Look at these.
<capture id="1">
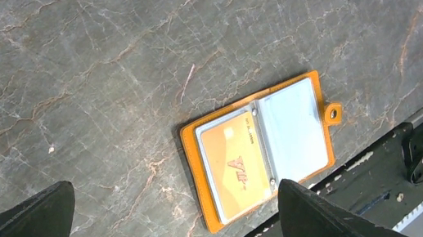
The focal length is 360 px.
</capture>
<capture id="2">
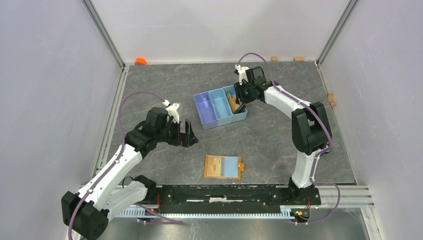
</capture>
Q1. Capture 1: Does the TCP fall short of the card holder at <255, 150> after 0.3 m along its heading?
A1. no

